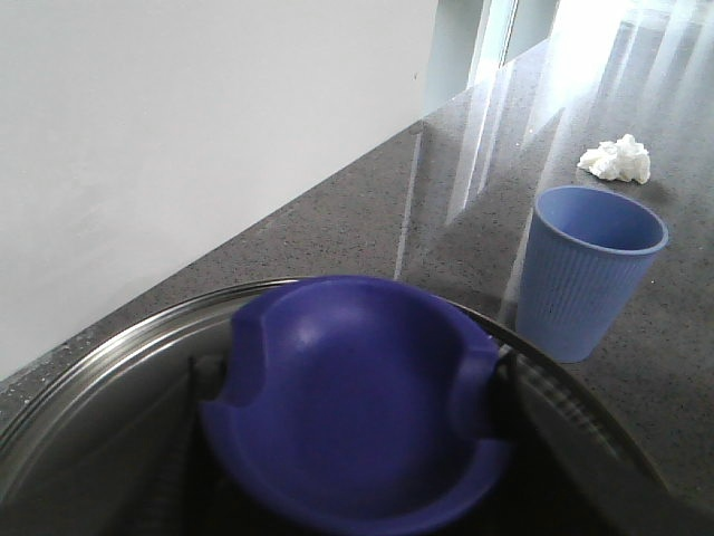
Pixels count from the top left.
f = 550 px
[request] What's the length of the vector from pixel (x=322, y=204) to pixel (x=256, y=40)?
Options: 0.175 meters | 0.086 meters
[reply] 0.175 meters
[request] Not the pixel distance, the real one: how far is pixel (x=447, y=465) from pixel (x=565, y=341)?
Options: 0.310 meters | 0.678 meters
[reply] 0.310 meters
[request] Depth reading at pixel (x=447, y=465)?
Options: 0.838 meters | 0.098 meters | 0.200 meters | 0.409 meters
[reply] 0.098 meters
[request] Say the depth of pixel (x=256, y=40).
Options: 0.401 meters | 0.667 meters | 1.108 meters
[reply] 0.401 meters
